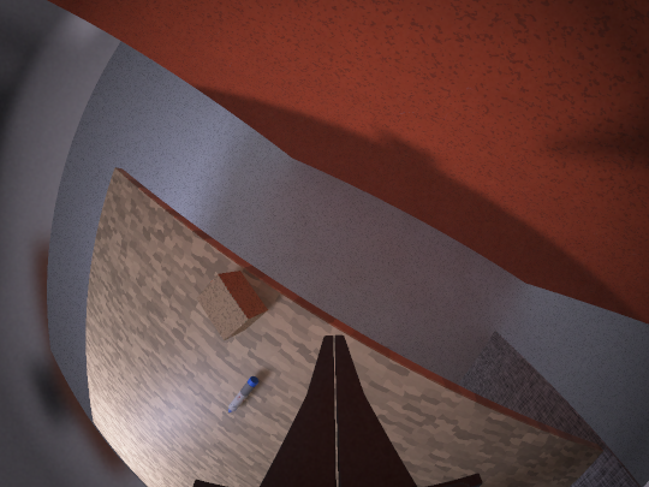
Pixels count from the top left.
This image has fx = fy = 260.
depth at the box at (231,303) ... 33.5 cm
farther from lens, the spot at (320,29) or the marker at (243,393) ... the marker at (243,393)
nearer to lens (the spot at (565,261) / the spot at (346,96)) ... the spot at (346,96)
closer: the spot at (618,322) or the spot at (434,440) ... the spot at (434,440)
